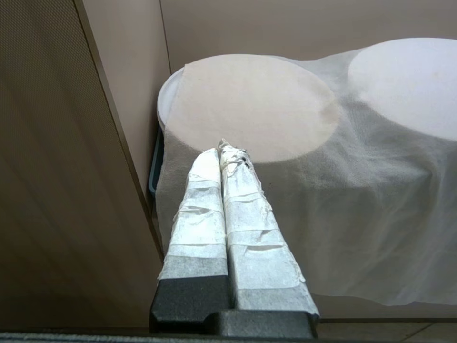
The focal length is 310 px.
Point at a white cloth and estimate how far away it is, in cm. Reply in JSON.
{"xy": [382, 200], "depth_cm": 35.3}
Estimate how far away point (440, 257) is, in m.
0.418
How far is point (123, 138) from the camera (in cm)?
28.7
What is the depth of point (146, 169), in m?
0.372
